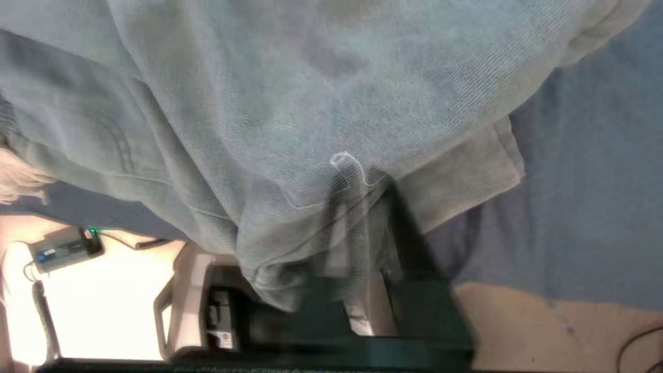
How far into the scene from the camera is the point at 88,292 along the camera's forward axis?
110.9 centimetres

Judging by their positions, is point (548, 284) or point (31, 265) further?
point (31, 265)

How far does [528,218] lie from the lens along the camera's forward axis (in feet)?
0.782

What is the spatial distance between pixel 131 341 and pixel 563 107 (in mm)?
1345

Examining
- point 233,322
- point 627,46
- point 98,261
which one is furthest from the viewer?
point 98,261

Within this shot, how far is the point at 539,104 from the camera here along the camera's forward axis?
220 mm

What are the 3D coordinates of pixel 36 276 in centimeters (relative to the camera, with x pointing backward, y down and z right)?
(-112.9, 30.4, -101.2)

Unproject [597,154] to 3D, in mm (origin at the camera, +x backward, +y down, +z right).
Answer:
(-219, -22, 175)

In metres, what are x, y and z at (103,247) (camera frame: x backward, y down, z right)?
(-1.053, 0.191, -0.729)

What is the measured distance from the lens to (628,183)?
0.220m

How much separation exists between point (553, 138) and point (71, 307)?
1.469m

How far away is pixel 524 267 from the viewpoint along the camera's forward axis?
0.831ft

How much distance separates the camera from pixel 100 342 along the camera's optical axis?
1.146 m

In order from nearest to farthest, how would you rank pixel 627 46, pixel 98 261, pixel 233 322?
pixel 627 46 < pixel 233 322 < pixel 98 261

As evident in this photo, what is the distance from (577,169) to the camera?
0.224 m

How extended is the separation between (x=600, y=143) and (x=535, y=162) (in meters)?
0.040

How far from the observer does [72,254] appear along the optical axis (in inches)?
41.79

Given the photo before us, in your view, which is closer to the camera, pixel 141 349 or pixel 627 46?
pixel 627 46

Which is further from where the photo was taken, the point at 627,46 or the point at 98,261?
the point at 98,261

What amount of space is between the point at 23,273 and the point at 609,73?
62.66 inches

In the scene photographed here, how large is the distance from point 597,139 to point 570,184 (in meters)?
0.033

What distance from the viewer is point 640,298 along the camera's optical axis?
0.246m

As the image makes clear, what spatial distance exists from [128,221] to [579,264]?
0.394 meters
